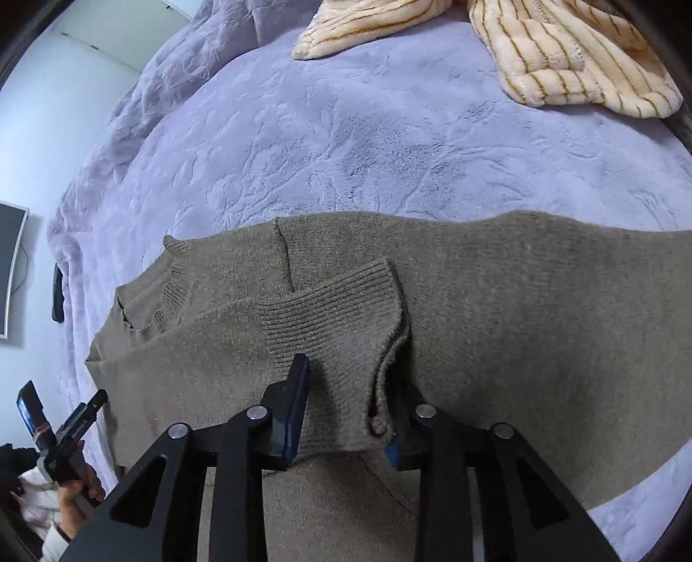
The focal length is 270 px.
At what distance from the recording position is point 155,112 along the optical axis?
0.307 meters

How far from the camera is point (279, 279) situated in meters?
0.144

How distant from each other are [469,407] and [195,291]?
0.174 m

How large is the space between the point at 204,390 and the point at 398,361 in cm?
12.4

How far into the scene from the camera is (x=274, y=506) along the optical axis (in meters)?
0.116

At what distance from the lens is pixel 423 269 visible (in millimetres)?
112

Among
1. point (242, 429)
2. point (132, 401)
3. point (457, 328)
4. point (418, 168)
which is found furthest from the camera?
point (132, 401)

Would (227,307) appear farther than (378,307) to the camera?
Yes

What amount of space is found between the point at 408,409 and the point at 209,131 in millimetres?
295

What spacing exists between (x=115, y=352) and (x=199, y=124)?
284 mm

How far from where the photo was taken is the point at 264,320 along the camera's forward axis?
14.1cm

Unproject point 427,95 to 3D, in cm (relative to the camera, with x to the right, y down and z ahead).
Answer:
(5.7, -12.8, 12.9)

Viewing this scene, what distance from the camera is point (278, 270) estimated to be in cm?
14.5

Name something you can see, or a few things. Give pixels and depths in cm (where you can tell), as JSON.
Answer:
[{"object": "olive-brown knitted sweater", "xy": [519, 294]}, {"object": "lilac plush blanket", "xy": [346, 130], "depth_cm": 14.7}]

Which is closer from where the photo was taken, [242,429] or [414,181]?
[242,429]

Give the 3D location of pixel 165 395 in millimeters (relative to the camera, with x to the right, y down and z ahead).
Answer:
(-140, 82, 170)

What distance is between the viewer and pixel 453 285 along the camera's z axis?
0.104m

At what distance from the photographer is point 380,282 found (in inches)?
4.57
